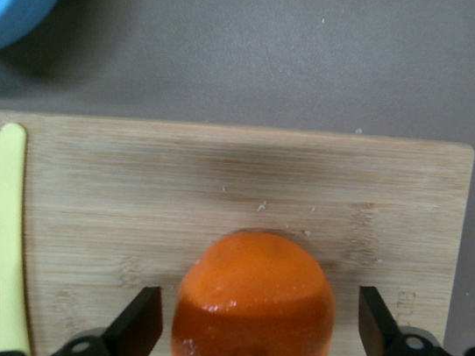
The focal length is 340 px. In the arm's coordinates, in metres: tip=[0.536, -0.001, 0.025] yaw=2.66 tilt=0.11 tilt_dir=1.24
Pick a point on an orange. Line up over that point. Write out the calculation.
Orange: at (254, 303)
Spot straight below the gripper: (261, 294)
Offset right in the picture ≈ -0.001 m
Offset up in the picture ≈ 0.015 m, after correcting for the viewing angle (in raw pixels, the point is below the landing spot)
Picture right, in the arm's axes = (cos(yaw), sin(yaw)) = (cos(2.66), sin(2.66)) = (-0.886, 0.463)
Picture up, in the arm's axes = (-sin(yaw), cos(yaw)) = (-0.463, -0.886)
Move = offset right · picture right + offset up · picture up = -0.001 · (-0.886, 0.463) + 0.015 · (-0.463, -0.886) = (-0.006, -0.014) m
New position = tip + move = (0.536, -0.001) + (-0.006, -0.014) = (0.530, -0.015) m
Length of the move = √((-0.006)² + (-0.014)²) = 0.015 m
Already lined up (within 0.02 m)? 0.015 < 0.02, so yes
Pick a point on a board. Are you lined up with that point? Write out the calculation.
Board: at (131, 198)
Spot straight below the gripper: (261, 294)
Offset right in the picture ≈ -0.067 m
Offset up in the picture ≈ 0.044 m
Picture right, in the arm's axes = (cos(yaw), sin(yaw)) = (cos(2.66), sin(2.66)) = (-0.886, 0.463)
Picture up, in the arm's axes = (-sin(yaw), cos(yaw)) = (-0.463, -0.886)
Move = offset right · picture right + offset up · picture up = -0.067 · (-0.886, 0.463) + 0.044 · (-0.463, -0.886) = (0.039, -0.070) m
New position = tip + move = (0.536, -0.001) + (0.039, -0.070) = (0.575, -0.071) m
Length of the move = √(0.039² + (-0.070)²) = 0.080 m
Lined up (within 0.02 m)? 0.080 ≥ 0.02, so no
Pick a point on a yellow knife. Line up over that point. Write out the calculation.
Yellow knife: at (12, 242)
Spot straight below the gripper: (261, 294)
Offset right in the picture ≈ -0.128 m
Offset up in the picture ≈ 0.023 m
Picture right, in the arm's axes = (cos(yaw), sin(yaw)) = (cos(2.66), sin(2.66)) = (-0.886, 0.463)
Picture up, in the arm's axes = (-sin(yaw), cos(yaw)) = (-0.463, -0.886)
Move = offset right · picture right + offset up · picture up = -0.128 · (-0.886, 0.463) + 0.023 · (-0.463, -0.886) = (0.103, -0.080) m
New position = tip + move = (0.536, -0.001) + (0.103, -0.080) = (0.639, -0.081) m
Length of the move = √(0.103² + (-0.080)²) = 0.130 m
Already lined up (within 0.02 m)? 0.130 ≥ 0.02, so no
